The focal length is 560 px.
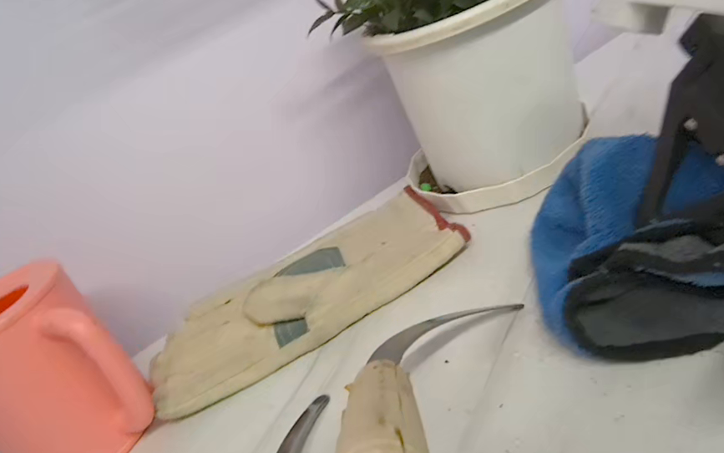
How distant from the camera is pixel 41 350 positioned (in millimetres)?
343

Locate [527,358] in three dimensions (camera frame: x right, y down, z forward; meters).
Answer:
(0.090, 0.067, 0.301)

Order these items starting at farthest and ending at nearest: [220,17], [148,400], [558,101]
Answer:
1. [220,17]
2. [558,101]
3. [148,400]

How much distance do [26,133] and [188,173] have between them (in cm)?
12.4

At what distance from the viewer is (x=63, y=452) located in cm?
36.5

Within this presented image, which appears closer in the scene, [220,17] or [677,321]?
[677,321]

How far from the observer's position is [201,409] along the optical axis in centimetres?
38.7

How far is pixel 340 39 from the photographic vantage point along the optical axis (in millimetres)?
535

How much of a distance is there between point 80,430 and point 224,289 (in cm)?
15.3

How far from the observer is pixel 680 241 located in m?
0.251

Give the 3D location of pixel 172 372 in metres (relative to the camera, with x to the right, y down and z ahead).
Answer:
(-0.136, 0.098, 0.415)

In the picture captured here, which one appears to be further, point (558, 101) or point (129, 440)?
point (558, 101)

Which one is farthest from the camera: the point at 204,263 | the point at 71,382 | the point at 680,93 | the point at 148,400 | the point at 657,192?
the point at 204,263

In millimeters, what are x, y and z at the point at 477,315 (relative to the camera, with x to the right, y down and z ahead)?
(72, 51, 347)

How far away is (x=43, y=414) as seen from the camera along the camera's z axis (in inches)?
13.87

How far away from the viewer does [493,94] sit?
1.306ft

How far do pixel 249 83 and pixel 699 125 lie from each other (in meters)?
0.377

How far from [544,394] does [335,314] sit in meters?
0.158

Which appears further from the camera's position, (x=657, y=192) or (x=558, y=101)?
(x=558, y=101)

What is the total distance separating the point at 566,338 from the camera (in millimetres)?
290

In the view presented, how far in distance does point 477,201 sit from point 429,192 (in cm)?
4.5

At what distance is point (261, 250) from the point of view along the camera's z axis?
0.555m

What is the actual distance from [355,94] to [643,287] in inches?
13.96
